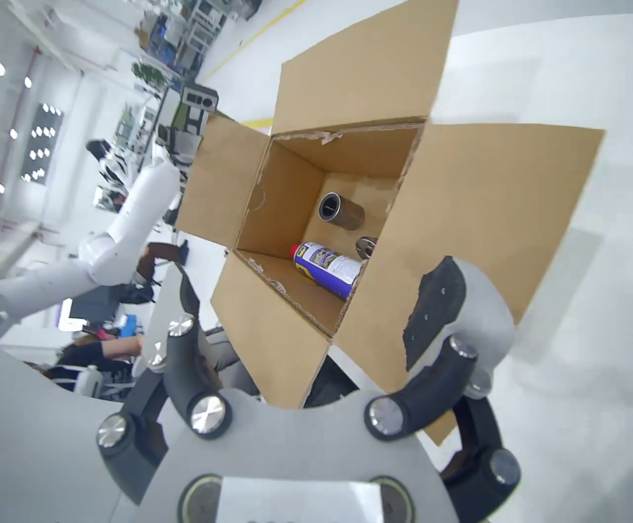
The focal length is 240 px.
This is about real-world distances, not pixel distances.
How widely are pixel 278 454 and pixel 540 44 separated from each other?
510mm

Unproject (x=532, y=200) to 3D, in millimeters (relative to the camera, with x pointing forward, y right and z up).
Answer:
(145, 147, 34)

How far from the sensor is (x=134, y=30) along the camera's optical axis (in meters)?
4.281

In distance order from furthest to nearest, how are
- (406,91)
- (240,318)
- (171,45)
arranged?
(171,45), (240,318), (406,91)

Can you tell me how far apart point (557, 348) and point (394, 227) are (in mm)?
220

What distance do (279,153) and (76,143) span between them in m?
7.190

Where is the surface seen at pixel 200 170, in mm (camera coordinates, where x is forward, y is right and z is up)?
(465, -218, 163)

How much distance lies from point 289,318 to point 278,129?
1.094ft

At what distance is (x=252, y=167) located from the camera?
1.505ft

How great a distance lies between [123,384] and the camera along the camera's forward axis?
85.0 centimetres

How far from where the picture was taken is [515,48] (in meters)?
0.298

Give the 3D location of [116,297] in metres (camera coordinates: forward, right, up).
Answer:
(2.724, -2.292, -0.536)

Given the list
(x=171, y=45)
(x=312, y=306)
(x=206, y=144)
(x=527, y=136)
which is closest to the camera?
(x=527, y=136)

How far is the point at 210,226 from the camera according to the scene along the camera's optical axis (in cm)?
48.4

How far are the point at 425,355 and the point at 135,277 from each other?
3439 mm

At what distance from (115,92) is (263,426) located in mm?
7850

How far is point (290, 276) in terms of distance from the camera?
0.418m

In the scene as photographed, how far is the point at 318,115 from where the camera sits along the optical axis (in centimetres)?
33.6

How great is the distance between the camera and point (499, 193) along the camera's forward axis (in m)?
0.161

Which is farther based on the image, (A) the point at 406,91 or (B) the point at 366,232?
(B) the point at 366,232

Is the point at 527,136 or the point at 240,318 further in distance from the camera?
the point at 240,318

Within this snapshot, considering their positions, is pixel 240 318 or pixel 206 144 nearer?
pixel 240 318

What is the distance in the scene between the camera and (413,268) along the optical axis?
0.199 m
